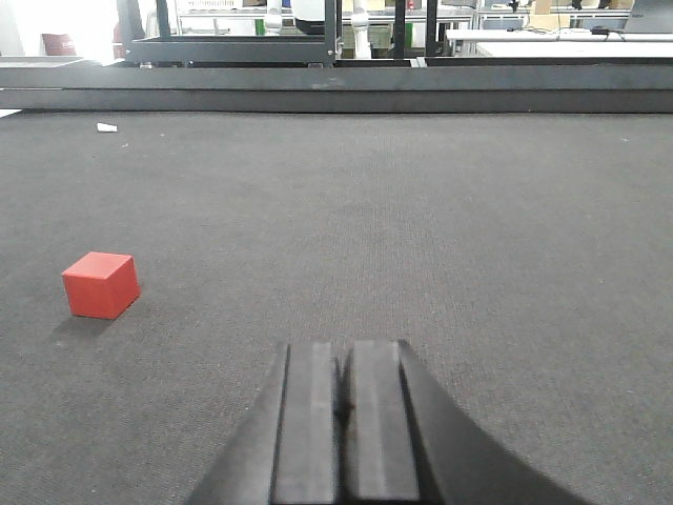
<question>Ranking the spot at pixel column 204, row 481 and the spot at pixel column 231, row 116 by distance from the camera, which comes out farther? Answer in JSON.</question>
<answer>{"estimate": "spot at pixel column 231, row 116"}</answer>
<question>Quick one: depth of the spot at pixel column 568, row 277 in inches? Answer in JSON.</question>
<answer>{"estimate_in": 16.6}</answer>
<question>How far away from the viewer does the spot at pixel column 83, row 479 sit in inches? Answer in JSON.</question>
<answer>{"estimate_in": 10.1}</answer>
<question>If I'm looking through this camera, how far away is the spot at pixel column 419, row 186 in inches? Answer in JSON.</question>
<answer>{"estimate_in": 24.4}</answer>
<question>Measured from the camera, is the spot at pixel column 28, row 248 farther than the spot at pixel column 137, row 87? Answer in JSON.</question>
<answer>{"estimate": false}</answer>
<question>Could you work out the distance between the spot at pixel column 568, row 277 and the spot at pixel column 231, row 116 in inches? Answer in JSON.</question>
<answer>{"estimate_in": 28.2}</answer>
<question>Say how far the spot at pixel column 204, row 481 is from the spot at pixel column 419, row 186. Give it in inches. Answer in JSON.</question>
<answer>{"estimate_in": 22.3}</answer>
